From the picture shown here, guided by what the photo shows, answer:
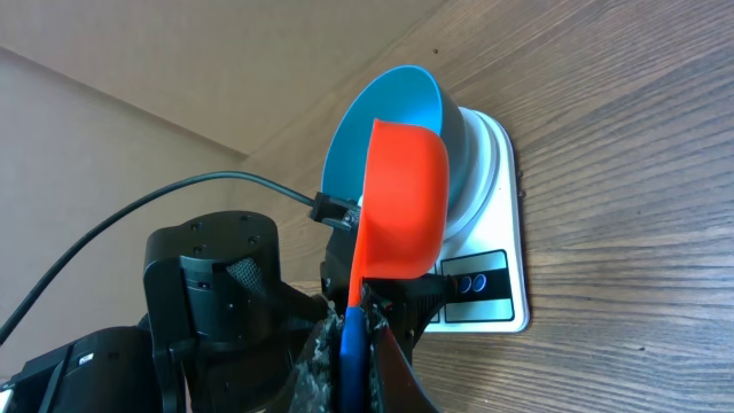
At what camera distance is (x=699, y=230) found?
8.77 inches

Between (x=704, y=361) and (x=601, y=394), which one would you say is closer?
(x=704, y=361)

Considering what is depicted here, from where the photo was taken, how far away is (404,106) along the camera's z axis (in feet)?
1.26

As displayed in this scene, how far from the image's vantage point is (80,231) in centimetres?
80.5

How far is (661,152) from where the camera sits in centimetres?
25.1

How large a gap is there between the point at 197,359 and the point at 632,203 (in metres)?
0.29

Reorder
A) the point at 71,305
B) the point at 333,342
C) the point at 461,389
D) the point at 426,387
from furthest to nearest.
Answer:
the point at 71,305
the point at 426,387
the point at 461,389
the point at 333,342

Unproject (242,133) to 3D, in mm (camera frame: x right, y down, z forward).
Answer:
(-291, -170, 892)

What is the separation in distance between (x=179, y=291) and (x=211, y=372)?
5.7 cm

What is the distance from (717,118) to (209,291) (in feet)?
1.04

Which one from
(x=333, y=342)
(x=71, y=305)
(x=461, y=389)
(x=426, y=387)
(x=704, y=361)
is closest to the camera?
(x=333, y=342)

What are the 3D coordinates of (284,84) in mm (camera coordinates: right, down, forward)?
(-151, -229, 710)

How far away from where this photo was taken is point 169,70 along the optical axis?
0.70 m

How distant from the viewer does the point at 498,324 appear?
11.39 inches

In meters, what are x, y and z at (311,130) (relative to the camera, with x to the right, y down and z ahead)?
(-0.104, -0.148, 0.740)

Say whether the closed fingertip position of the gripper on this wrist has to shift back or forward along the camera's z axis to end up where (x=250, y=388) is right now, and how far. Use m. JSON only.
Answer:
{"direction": "forward", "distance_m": 0.123}

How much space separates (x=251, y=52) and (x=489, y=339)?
58.4 cm

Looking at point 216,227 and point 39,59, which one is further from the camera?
point 39,59

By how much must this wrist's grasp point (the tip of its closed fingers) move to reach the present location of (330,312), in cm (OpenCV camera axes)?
(-2.2, 3.8, 15.7)

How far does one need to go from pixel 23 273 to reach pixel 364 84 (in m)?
0.78

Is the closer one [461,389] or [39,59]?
[461,389]

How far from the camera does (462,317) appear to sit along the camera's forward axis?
0.32m

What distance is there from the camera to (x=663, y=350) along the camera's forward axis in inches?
8.61

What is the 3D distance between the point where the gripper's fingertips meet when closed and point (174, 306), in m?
0.14

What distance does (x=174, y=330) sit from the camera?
19.4 cm

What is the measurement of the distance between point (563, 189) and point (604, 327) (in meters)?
0.11

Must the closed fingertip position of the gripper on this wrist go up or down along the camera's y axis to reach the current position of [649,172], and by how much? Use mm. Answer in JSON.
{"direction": "up", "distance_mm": 57}
